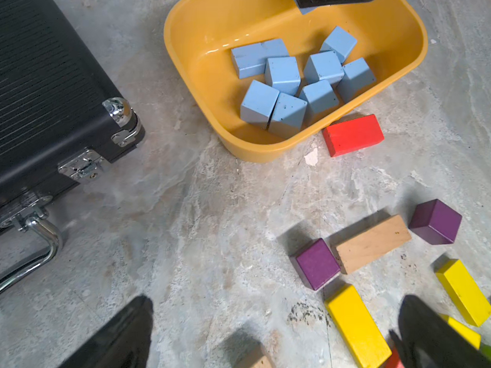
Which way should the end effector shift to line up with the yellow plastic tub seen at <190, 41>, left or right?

Left for the yellow plastic tub seen at <190, 41>.

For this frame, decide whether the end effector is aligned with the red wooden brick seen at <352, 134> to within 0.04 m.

no

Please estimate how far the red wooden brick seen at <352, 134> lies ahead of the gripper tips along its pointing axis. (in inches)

Approx. 7.7 in.

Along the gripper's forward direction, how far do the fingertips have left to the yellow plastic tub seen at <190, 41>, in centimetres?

I'd say 22.8 cm.

